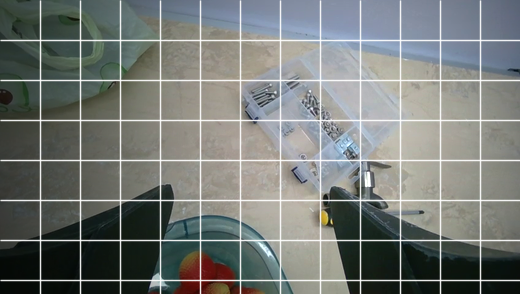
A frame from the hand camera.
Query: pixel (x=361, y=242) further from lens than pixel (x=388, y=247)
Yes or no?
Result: Yes.
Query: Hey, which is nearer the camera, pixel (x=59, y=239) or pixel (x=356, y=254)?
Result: pixel (x=59, y=239)
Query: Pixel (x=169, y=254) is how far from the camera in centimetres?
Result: 28.1
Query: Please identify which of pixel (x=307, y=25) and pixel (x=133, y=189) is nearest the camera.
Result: pixel (x=133, y=189)
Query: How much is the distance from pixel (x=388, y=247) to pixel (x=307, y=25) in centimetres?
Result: 53.0
